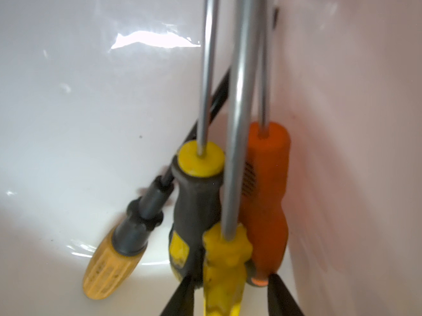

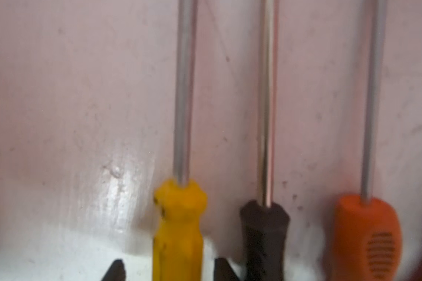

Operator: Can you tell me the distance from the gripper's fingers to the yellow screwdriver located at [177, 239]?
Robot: Approx. 0.022 m.
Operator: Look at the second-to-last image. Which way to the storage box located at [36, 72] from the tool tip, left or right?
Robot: Left.
